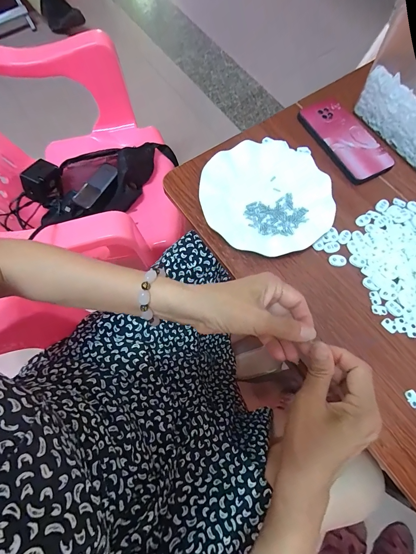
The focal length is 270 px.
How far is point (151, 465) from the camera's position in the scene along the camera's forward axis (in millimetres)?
370

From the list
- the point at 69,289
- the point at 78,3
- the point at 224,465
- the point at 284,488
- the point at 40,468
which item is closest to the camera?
the point at 40,468

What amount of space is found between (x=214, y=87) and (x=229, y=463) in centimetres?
144.0

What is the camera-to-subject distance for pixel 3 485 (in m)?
0.181

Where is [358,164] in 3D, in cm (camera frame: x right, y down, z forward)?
(23.4, -17.5, 42.4)

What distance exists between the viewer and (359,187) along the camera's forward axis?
1.411 ft

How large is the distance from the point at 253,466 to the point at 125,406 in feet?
0.688

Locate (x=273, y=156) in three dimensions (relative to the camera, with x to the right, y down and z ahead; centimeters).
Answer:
(10.2, -19.0, 42.9)

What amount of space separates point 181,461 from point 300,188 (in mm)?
441

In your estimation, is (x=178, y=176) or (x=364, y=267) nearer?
(x=364, y=267)

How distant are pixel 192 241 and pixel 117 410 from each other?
0.939 feet

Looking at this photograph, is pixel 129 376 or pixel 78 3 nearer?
pixel 129 376

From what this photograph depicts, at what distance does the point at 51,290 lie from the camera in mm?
282

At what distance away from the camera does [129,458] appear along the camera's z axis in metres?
0.340

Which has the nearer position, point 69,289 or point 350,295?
point 69,289

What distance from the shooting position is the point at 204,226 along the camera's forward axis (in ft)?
1.309

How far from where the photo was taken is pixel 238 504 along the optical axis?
1.214 feet

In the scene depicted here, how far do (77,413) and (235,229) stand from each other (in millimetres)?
304

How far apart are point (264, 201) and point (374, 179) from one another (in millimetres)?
190

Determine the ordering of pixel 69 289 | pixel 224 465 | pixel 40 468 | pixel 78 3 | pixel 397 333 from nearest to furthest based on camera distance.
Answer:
pixel 40 468 < pixel 69 289 < pixel 397 333 < pixel 224 465 < pixel 78 3

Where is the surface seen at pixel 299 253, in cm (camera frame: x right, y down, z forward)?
(12.9, -3.3, 38.4)

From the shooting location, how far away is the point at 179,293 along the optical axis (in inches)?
9.94

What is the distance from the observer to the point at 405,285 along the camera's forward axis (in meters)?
0.358
